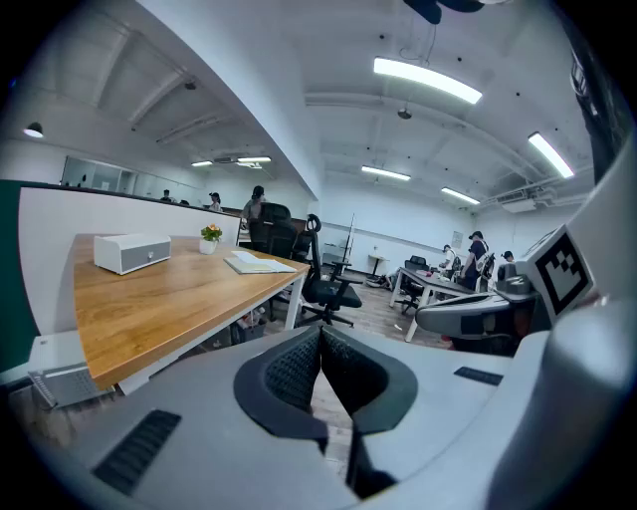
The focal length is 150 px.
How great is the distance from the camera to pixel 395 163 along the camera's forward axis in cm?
357.5

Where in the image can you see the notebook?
(262, 262)

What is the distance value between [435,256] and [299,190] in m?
5.264

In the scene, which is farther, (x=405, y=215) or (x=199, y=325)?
(x=405, y=215)

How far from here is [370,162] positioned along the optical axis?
3.828 m

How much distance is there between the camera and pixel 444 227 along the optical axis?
169.89 inches

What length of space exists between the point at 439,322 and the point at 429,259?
5.725m

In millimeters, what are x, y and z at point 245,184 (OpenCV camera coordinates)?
(-2614, -2507, 4887)

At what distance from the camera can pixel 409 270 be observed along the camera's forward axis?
2306 mm

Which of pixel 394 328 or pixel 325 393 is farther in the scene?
pixel 394 328

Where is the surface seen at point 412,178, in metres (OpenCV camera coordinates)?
(2.960, -2.340, 3.959)

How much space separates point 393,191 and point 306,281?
4.598m

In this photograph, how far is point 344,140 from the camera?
327.1cm

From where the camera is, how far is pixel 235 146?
3.932 m

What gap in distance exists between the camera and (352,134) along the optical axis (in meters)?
2.984

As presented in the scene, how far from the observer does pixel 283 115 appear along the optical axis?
1776 millimetres

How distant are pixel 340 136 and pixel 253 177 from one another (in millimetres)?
3333

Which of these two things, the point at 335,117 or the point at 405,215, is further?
the point at 405,215
